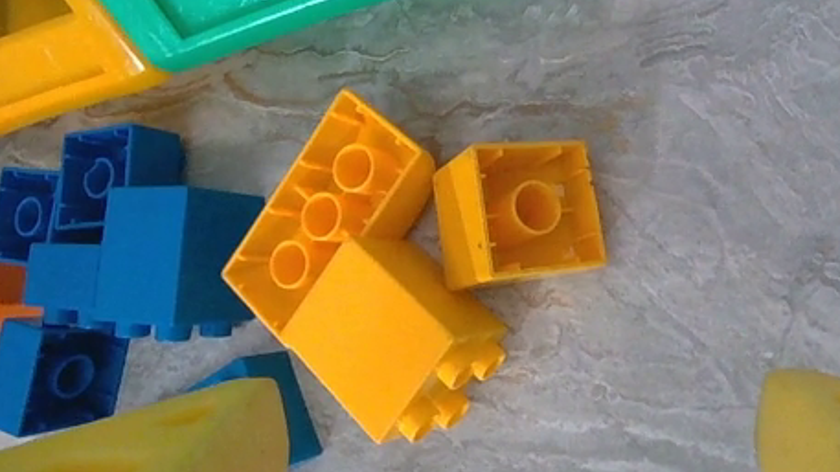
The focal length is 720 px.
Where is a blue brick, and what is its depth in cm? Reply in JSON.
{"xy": [56, 377], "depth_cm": 21.8}
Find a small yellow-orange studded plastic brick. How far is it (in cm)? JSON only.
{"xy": [517, 202], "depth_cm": 17.5}
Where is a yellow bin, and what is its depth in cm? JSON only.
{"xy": [19, 54], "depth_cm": 21.9}
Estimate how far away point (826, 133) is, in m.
0.167
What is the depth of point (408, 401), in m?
0.162
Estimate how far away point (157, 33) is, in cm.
20.2
